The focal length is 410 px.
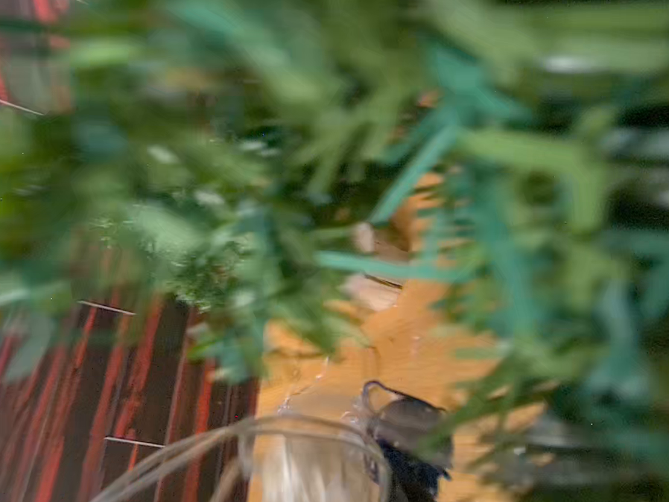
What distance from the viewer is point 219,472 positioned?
0.77 metres

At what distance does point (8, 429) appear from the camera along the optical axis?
0.60 meters

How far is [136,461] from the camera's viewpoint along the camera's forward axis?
69.1 cm

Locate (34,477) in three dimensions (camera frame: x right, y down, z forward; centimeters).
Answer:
(-51.8, 36.8, 59.5)

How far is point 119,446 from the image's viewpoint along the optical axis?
685 millimetres

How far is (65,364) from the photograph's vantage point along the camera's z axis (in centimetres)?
68.4

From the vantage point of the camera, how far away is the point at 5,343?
642 mm

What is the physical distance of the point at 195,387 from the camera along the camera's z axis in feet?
2.63

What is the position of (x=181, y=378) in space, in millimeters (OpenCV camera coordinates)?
(-322, 251, 795)

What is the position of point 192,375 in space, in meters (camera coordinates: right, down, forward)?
(-0.304, 0.248, 0.808)

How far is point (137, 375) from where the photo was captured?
2.456 feet

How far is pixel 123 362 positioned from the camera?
743 millimetres
